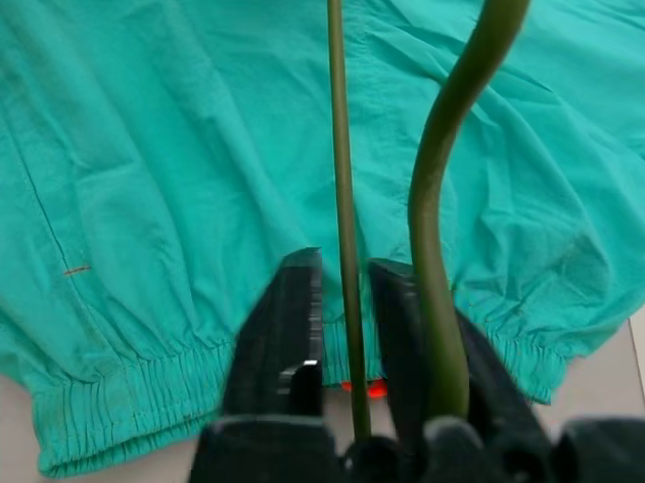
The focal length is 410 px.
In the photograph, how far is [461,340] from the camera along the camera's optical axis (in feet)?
0.199

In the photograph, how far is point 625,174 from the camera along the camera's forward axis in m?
0.233

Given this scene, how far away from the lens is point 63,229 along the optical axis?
16.2 centimetres

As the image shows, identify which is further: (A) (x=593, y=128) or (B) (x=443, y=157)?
(A) (x=593, y=128)

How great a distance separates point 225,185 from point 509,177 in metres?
0.147

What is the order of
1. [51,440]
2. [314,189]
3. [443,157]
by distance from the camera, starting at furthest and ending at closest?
[314,189] → [51,440] → [443,157]

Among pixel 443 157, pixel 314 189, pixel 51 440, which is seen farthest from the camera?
pixel 314 189

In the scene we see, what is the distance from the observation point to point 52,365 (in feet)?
0.488

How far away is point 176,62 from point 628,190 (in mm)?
252

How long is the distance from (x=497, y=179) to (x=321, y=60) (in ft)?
0.371

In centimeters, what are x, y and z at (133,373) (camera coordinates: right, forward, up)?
(-7.2, 15.3, -5.1)

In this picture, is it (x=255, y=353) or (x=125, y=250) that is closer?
(x=255, y=353)

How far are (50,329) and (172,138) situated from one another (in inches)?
3.73

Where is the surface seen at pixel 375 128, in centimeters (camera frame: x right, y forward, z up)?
(2.8, 20.8, 5.9)

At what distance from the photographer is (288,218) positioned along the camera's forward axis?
0.182 metres

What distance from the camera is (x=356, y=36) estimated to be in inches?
8.77

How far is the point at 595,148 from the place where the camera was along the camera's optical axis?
0.230m

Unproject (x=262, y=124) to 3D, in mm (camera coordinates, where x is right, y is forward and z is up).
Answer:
(-29, 199, 58)

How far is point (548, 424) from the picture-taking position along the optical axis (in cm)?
21.1

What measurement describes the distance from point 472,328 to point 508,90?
0.687ft

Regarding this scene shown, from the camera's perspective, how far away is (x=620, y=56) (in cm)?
26.2

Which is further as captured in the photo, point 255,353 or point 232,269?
point 232,269

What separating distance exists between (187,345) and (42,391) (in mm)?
54
